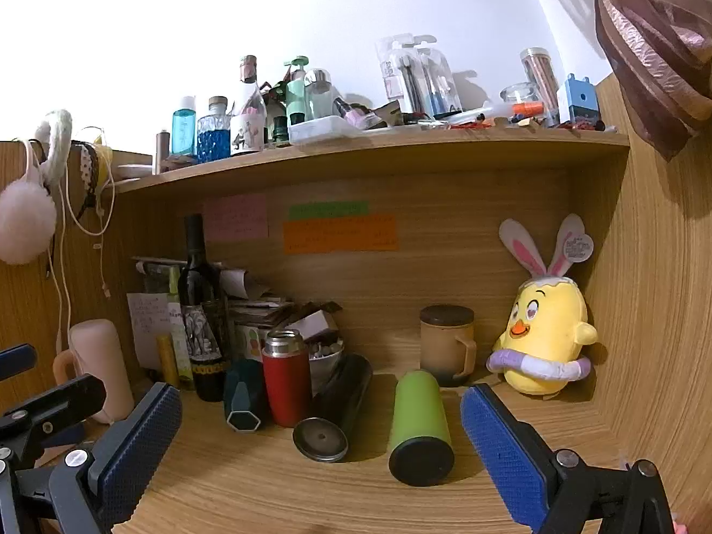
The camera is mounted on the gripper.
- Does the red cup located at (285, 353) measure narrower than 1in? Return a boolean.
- False
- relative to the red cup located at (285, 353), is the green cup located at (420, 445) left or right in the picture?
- Right
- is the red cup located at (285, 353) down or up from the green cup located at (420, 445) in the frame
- Up
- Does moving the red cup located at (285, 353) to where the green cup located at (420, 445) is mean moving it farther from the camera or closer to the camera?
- Closer
